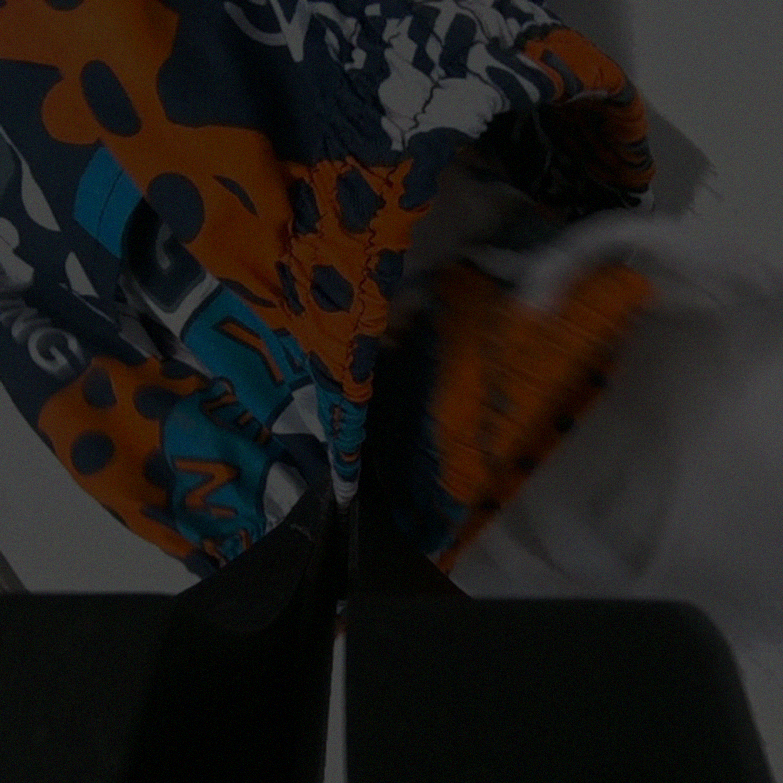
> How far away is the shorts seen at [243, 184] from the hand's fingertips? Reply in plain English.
The gap between the jaw tips and the shorts seen at [243, 184] is about 0.067 meters.
